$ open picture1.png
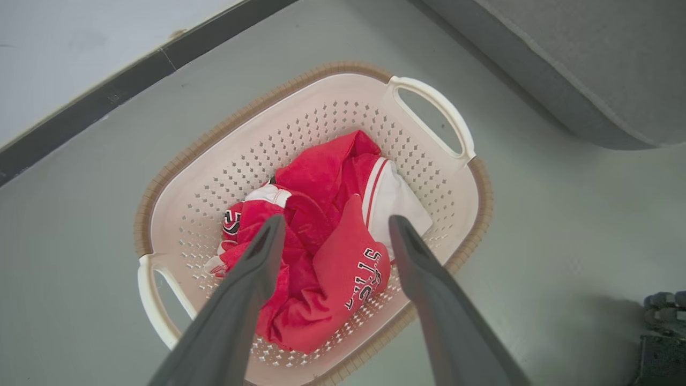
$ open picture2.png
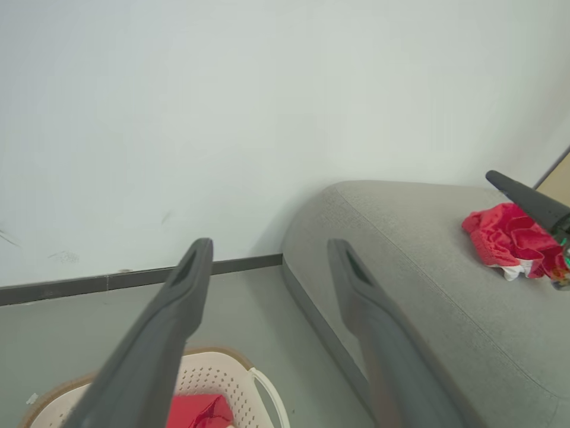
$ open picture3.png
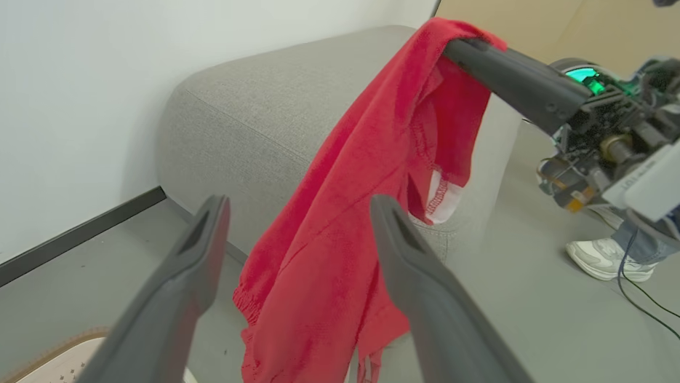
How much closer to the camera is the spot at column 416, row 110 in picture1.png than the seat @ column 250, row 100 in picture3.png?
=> 4.0 in
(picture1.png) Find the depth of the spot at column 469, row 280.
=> 14.1 in
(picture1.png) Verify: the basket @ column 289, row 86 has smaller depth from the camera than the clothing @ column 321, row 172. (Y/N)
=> Y
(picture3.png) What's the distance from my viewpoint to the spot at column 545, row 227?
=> 44.2 in
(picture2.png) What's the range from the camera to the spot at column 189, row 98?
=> 16.6 in
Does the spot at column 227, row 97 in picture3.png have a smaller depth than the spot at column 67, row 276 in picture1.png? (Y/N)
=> N
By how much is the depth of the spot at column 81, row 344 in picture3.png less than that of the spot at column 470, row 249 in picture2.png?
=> 5.4 in
